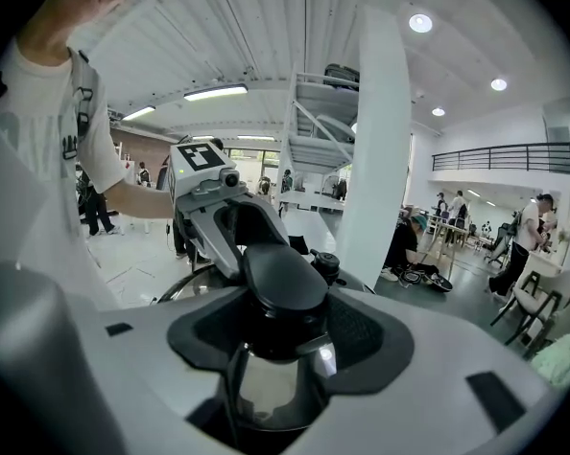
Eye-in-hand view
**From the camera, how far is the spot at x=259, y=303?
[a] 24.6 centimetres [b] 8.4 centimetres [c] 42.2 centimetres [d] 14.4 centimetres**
b

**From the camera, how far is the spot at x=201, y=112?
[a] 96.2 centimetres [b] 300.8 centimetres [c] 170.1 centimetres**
b

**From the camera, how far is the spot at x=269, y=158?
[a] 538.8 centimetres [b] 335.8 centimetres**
a

